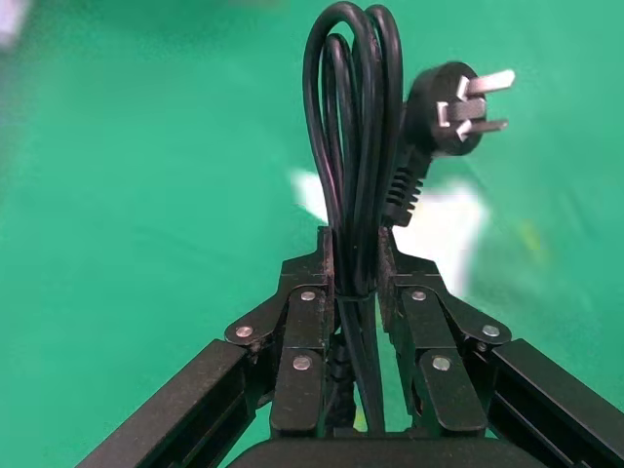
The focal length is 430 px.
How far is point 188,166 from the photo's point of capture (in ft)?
1.093

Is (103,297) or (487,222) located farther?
(103,297)

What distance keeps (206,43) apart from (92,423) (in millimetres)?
317

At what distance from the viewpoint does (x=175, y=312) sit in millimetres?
325

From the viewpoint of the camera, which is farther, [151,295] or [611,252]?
[151,295]

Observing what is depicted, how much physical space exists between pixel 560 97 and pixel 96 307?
0.371 meters

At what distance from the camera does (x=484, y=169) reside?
0.875 feet

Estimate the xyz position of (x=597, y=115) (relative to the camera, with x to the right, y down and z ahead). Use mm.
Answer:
(171, -71, 246)

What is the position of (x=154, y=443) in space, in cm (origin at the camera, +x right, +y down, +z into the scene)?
(-2.9, 3.9, 7.9)

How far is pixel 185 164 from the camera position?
33.4 centimetres

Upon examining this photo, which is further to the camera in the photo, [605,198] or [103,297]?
[103,297]

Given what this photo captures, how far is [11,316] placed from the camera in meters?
0.379

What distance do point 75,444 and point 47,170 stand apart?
0.233 m

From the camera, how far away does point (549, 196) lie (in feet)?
0.828

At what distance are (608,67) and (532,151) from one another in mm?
65

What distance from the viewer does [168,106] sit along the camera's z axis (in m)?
0.345

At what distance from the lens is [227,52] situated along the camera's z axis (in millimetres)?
334

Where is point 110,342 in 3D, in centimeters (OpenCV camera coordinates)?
(-16.0, 8.7, 34.2)

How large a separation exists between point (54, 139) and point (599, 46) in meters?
0.425

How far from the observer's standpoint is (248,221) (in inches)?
12.32

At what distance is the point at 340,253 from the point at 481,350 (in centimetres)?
6.7
